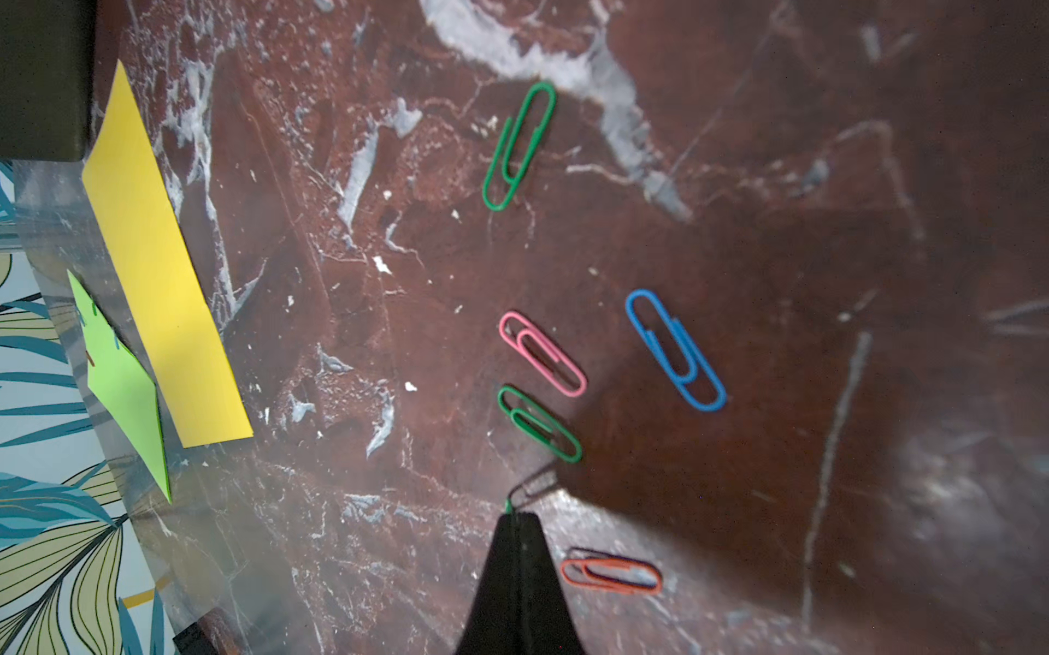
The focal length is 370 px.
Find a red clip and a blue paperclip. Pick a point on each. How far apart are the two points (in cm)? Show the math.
Red clip: at (530, 331), depth ≈ 9.7 cm
Blue paperclip: at (697, 362), depth ≈ 7.7 cm
Gap across the image ≈ 3.5 cm
Depth gap = 9.7 - 7.7 = 2.0 cm
Distance = sqrt(gap across the image^2 + depth gap^2) = sqrt(3.5^2 + 2.0^2) = 4.0 cm
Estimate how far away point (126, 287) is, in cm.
29.0
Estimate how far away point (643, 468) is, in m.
0.089
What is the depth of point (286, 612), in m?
0.255
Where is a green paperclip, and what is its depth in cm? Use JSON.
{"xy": [541, 85], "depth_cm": 8.2}
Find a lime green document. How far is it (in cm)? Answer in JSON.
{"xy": [122, 385], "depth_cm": 37.4}
